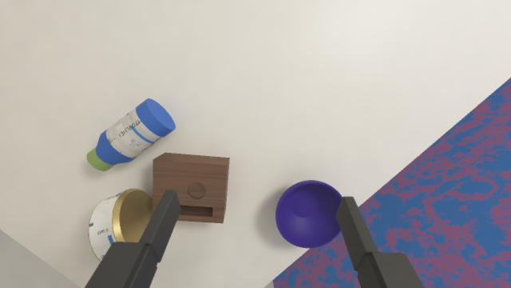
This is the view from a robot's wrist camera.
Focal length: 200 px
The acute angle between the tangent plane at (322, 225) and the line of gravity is 42 deg.
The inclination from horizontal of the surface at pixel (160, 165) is 0 deg.
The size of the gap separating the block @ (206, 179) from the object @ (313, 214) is 6.6 centimetres.
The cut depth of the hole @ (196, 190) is 0.4 centimetres.
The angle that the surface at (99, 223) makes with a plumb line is 52 deg.
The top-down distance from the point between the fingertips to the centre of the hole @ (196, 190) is 8.2 centimetres.
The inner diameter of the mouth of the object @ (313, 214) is 8.9 centimetres.
